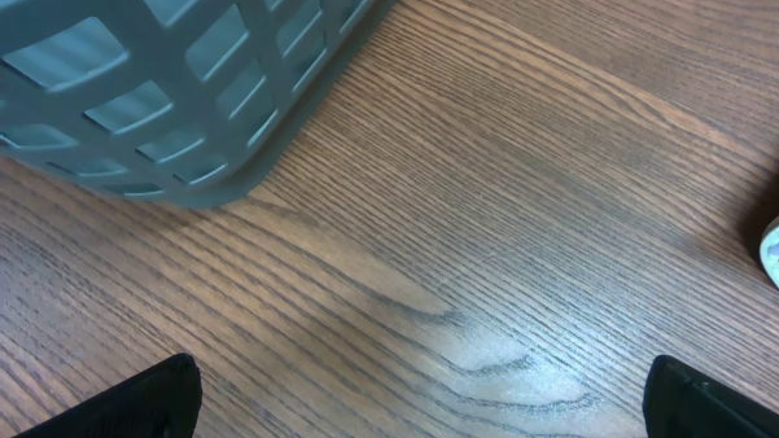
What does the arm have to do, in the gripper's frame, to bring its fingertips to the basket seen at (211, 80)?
left: 0.061 m, up: 0.057 m and forward: 0.063 m
